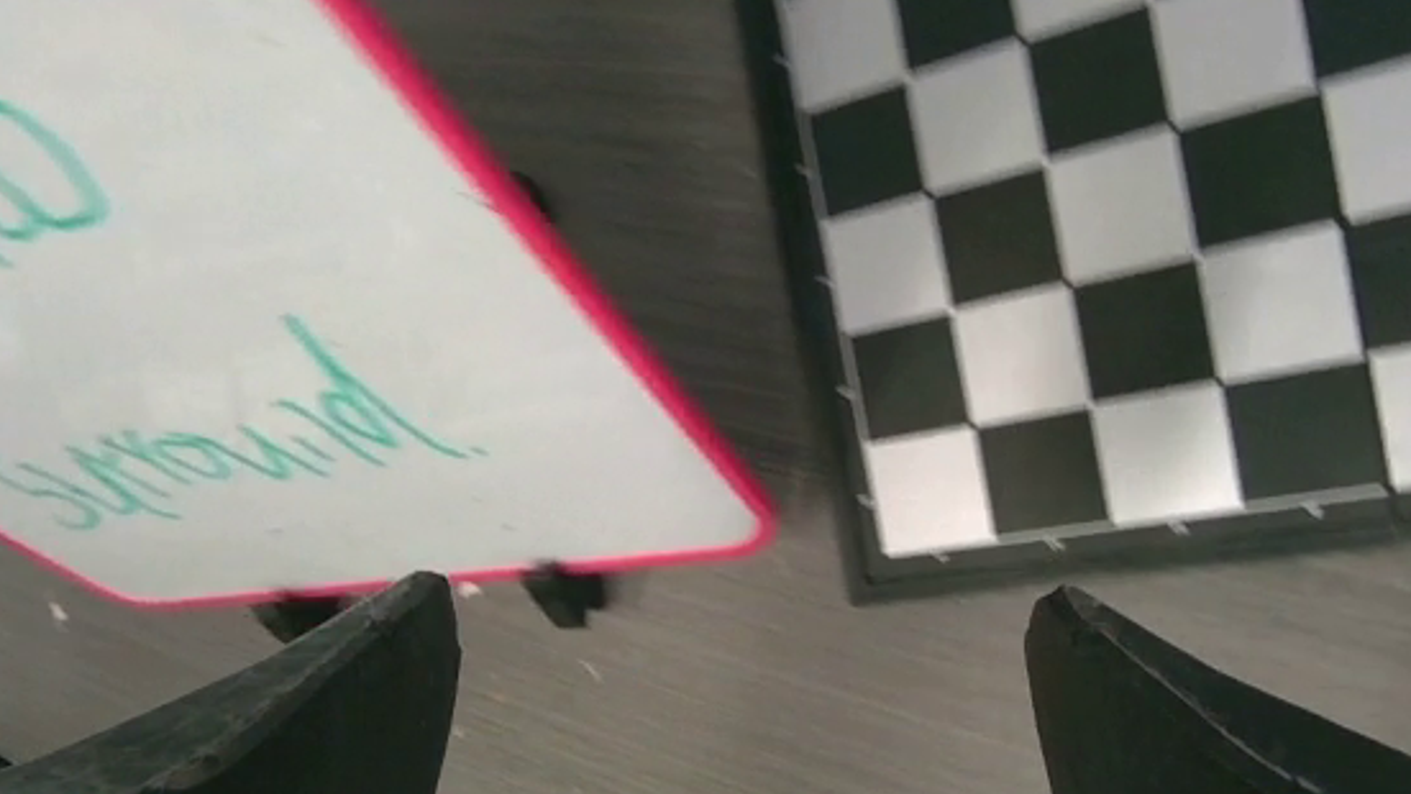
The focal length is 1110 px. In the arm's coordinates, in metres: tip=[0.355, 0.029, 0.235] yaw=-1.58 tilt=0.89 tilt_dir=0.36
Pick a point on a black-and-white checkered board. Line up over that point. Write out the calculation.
Black-and-white checkered board: at (1330, 139)
Where the gripper would land: (1027, 493)
Gap right in the image ≈ 0.079 m
Gap up in the image ≈ 0.095 m
Image right, in the arm's axes = (cos(yaw), sin(yaw)) = (cos(-1.58), sin(-1.58)) = (-0.009, -1.000)
Image up, in the arm's axes = (-sin(yaw), cos(yaw)) = (1.000, -0.009)
Move = gap right × image right + gap up × image up = 0.079 × (-0.009, -1.000) + 0.095 × (1.000, -0.009) = (0.094, -0.080) m
Goal = tip + move = (0.355, 0.029) + (0.094, -0.080) = (0.449, -0.051) m
Length of the move = √(0.094² + (-0.080)²) = 0.123 m
Lined up already (within 0.02 m)? 0.123 ≥ 0.02, so no
